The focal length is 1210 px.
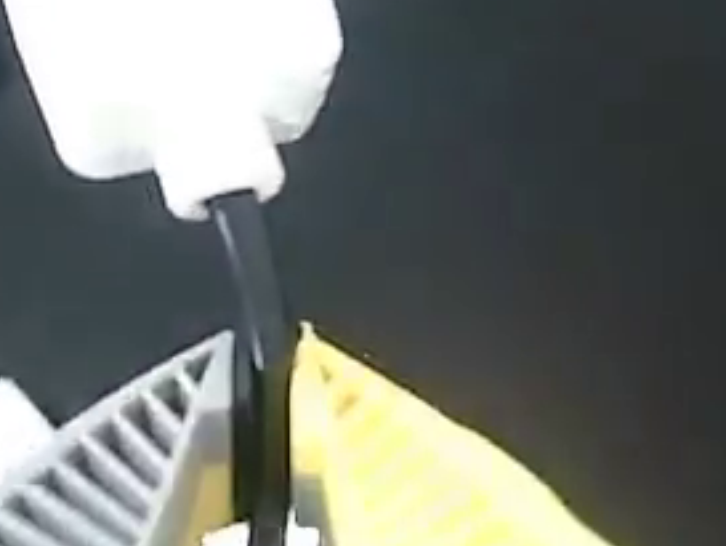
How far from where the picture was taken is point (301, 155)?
448 mm

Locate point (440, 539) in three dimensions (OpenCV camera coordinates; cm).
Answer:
(0.6, 2.1, 10.1)

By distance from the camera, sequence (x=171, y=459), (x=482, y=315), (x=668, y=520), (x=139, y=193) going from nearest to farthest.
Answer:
(x=171, y=459)
(x=668, y=520)
(x=482, y=315)
(x=139, y=193)

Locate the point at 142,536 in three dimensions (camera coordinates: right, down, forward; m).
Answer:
(-0.018, 0.021, 0.098)

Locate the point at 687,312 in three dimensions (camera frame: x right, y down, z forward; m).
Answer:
(0.107, 0.013, 0.408)

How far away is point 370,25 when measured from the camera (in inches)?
18.59

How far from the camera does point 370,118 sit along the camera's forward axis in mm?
452

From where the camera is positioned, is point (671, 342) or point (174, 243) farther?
point (174, 243)

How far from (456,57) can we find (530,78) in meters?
0.030

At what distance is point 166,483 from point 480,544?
0.088 feet

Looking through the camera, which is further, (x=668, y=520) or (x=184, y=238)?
(x=184, y=238)

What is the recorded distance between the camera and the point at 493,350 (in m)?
0.408

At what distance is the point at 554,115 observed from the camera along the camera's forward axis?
44.6 centimetres

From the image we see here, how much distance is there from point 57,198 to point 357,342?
0.424 ft

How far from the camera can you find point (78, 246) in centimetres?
43.9

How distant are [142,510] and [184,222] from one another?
34.1 cm

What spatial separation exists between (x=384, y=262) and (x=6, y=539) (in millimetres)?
331

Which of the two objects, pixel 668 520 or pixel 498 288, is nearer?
pixel 668 520

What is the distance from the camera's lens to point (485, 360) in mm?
406

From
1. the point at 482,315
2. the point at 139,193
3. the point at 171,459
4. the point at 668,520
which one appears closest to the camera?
the point at 171,459

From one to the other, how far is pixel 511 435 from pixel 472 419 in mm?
14

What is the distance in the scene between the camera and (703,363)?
1.312ft

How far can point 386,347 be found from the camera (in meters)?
0.411
